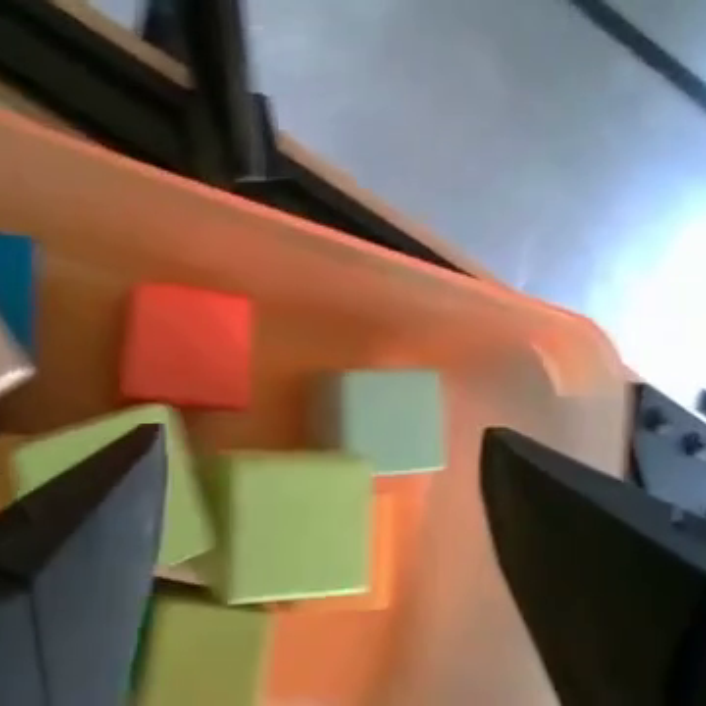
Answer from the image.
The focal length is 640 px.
The green block at (x=291, y=499) is the target; the vertical direction the yellow-green block at (x=204, y=669) needs to travel in the image is up.
In the image, the sideways direction away from the red block at (x=191, y=324) for the gripper is right.
From the yellow-green block at (x=204, y=669), the spot where the red block at (x=191, y=324) is lies, in the camera's frame, 0.5 cm left, 7.6 cm up and 2.4 cm forward.
